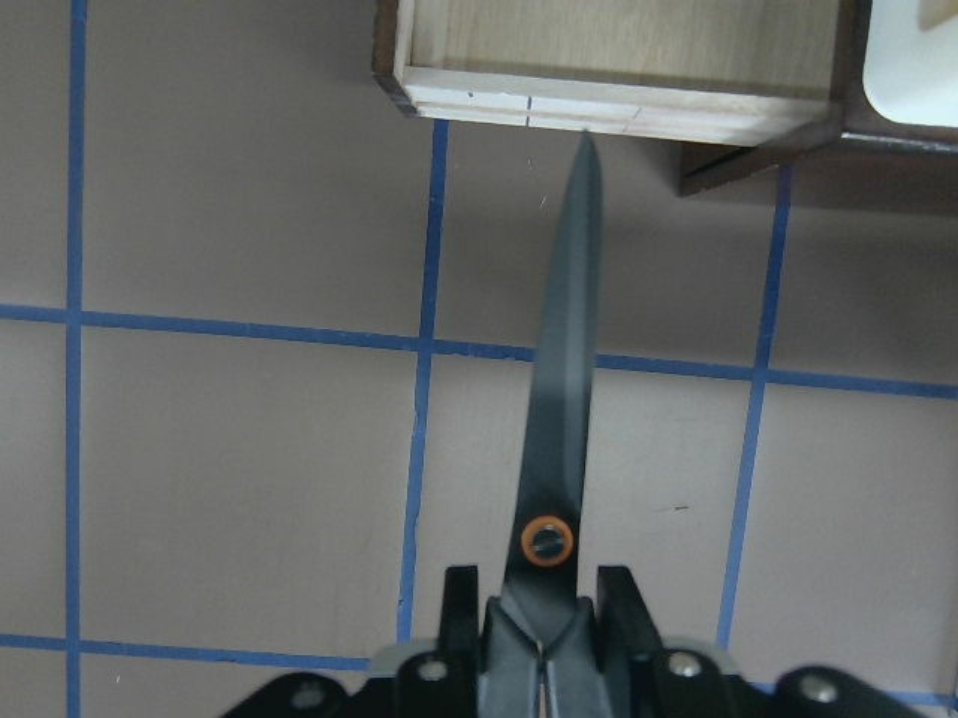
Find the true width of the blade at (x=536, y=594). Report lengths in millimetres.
12

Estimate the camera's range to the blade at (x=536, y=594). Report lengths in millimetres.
141

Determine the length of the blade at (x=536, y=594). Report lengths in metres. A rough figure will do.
0.09

